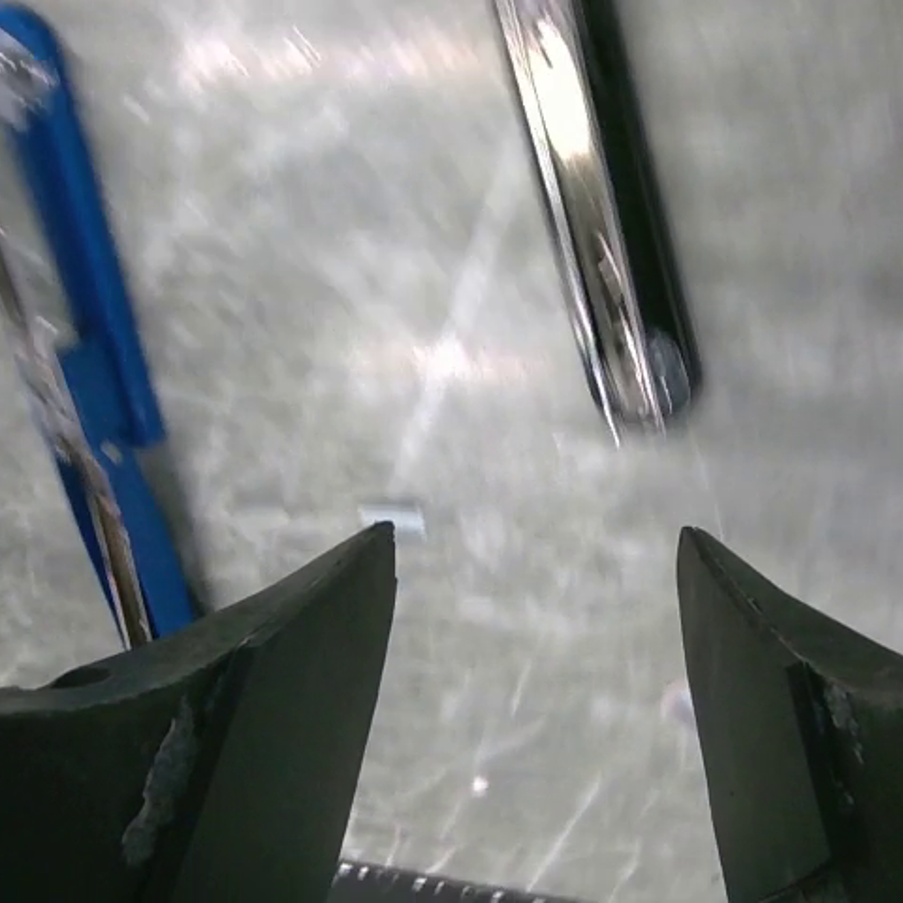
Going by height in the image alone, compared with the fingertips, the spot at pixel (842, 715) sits lower.
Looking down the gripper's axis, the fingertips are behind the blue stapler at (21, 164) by 0.140 metres.
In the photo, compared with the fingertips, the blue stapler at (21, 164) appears higher.
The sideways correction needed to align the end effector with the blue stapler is 0.170 metres left.
